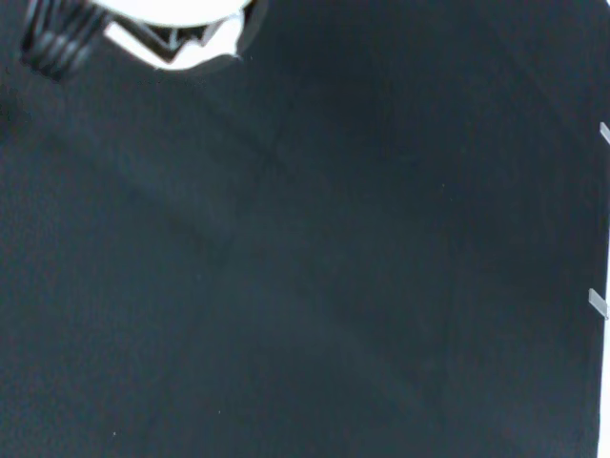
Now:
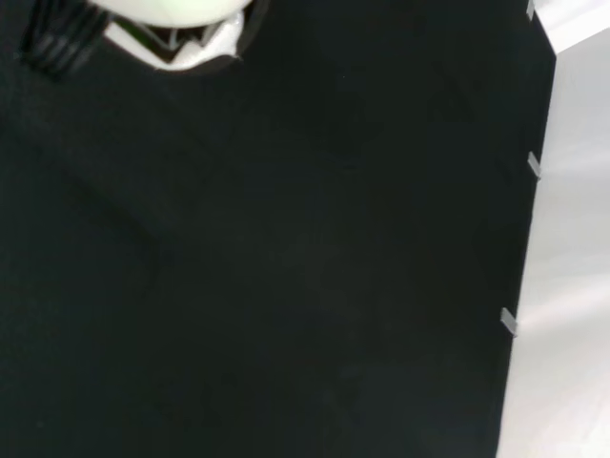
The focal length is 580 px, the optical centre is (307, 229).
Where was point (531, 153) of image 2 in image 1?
[602, 123]
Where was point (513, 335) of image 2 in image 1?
[604, 317]
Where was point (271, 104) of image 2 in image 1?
[314, 100]
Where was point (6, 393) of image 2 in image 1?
[77, 415]
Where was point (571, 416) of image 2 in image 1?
out of view
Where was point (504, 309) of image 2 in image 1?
[592, 290]
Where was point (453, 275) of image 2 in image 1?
[530, 259]
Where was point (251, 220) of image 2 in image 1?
[306, 221]
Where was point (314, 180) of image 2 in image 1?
[368, 174]
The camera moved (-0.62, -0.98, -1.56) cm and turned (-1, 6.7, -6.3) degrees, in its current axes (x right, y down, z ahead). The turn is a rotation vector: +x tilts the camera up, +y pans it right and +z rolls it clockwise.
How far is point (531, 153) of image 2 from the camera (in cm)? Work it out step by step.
Match in image 1: (602, 123)
Lens distortion: small
Without the rotation = (602, 123) rotated by (1, -6.7, 6.3) degrees = (532, 146)
Parallax in y = 146 − 153 = -7 px, too small to triangulate
Depth by eye ≈ 87.3 cm
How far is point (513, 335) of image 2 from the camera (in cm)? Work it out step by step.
Match in image 1: (604, 317)
Lens distortion: small
Without the rotation = (604, 317) rotated by (1, -6.7, 6.3) degrees = (512, 329)
Parallax in y = 329 − 335 = -6 px, too small to triangulate
Depth by eye ≈ 75.2 cm
